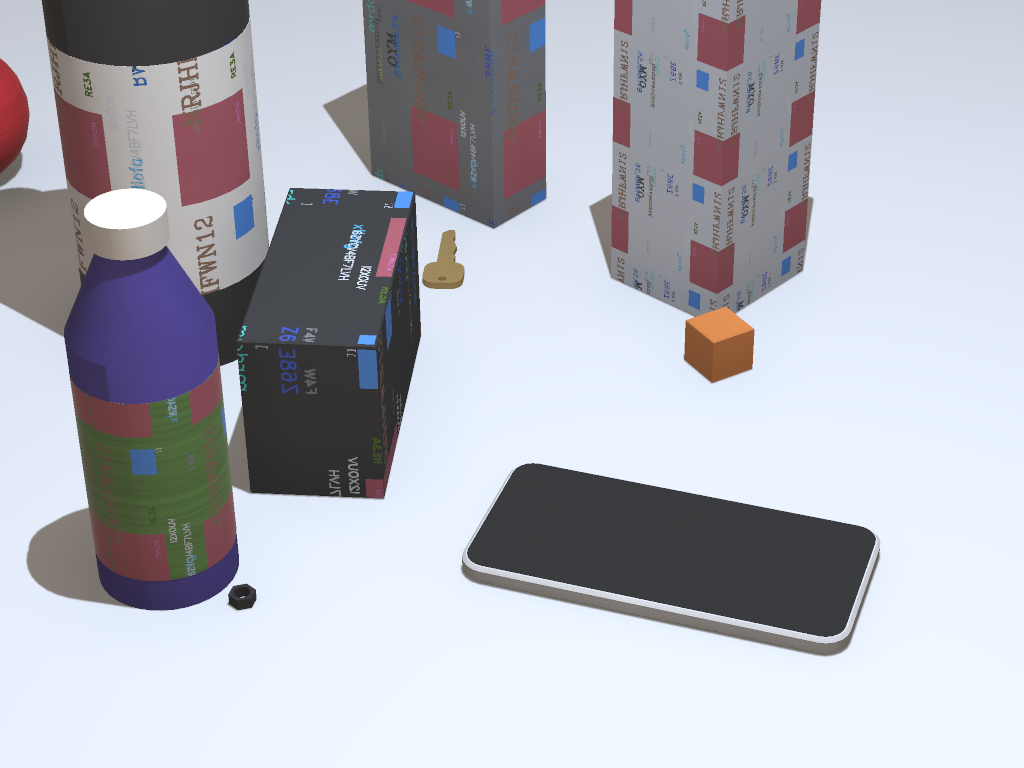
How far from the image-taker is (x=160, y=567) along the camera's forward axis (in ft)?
2.937

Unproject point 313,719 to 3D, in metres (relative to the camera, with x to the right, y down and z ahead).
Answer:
(-0.074, 0.125, 0.854)

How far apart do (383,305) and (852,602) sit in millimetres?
226

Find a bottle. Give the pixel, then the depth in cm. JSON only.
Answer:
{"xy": [150, 413], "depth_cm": 85.5}

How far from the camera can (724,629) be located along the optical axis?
2.914 ft

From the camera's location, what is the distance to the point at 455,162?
1150 mm

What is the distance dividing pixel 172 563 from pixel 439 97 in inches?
13.22

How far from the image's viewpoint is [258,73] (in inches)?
51.25

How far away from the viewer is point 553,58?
51.68 inches

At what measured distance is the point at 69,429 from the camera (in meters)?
1.012

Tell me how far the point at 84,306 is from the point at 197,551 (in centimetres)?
11.2

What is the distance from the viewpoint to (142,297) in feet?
2.754

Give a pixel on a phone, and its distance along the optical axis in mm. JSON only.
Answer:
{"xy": [675, 557], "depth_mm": 918}

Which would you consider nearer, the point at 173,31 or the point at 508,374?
the point at 173,31

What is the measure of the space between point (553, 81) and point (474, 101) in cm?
17.6

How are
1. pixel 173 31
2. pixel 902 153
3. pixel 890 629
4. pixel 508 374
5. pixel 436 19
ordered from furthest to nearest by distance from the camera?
pixel 902 153, pixel 436 19, pixel 508 374, pixel 173 31, pixel 890 629

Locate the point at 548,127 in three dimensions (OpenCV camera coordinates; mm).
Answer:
(20, -139, 1243)

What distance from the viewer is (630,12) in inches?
40.41

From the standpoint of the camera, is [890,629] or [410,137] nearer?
[890,629]
